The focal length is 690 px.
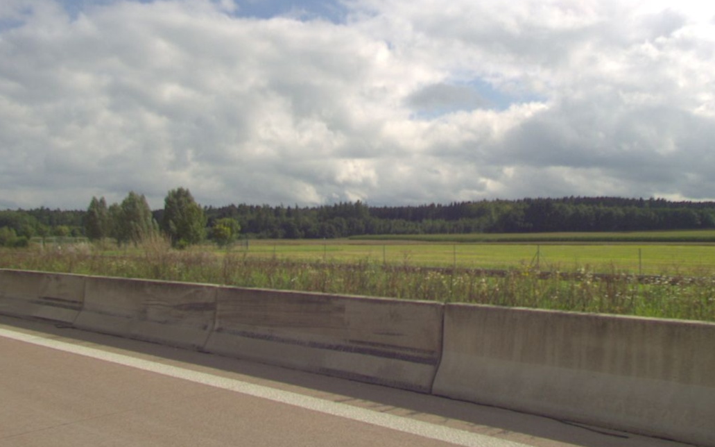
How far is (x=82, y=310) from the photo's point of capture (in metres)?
11.1

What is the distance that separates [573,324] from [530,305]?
52cm

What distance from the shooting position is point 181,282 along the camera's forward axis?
9733 mm

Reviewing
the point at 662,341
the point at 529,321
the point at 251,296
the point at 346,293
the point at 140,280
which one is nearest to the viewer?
the point at 662,341

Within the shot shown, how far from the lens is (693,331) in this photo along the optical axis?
491 cm

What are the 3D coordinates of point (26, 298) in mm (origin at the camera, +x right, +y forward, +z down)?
(-5949, 12508, 1312)

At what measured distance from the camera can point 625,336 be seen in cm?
521

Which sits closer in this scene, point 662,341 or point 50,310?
point 662,341

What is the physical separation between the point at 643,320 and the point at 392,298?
275 centimetres

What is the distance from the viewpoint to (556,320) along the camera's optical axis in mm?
5682

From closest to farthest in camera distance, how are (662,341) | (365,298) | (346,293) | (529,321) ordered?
(662,341) < (529,321) < (365,298) < (346,293)

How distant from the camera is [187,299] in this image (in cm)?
916

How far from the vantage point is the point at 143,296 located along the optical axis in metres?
9.89

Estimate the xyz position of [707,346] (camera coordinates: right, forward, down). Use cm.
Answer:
(247, 486, 84)

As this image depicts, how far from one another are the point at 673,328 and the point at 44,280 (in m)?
10.5

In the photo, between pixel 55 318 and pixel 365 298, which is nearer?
pixel 365 298

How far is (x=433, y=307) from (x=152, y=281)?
4931 mm

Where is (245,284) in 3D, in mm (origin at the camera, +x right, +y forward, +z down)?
(-1392, 8678, 742)

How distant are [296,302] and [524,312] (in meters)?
2.82

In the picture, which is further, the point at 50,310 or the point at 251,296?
the point at 50,310

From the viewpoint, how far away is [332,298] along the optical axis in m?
7.36

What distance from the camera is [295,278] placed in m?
8.85

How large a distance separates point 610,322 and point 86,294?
835 cm
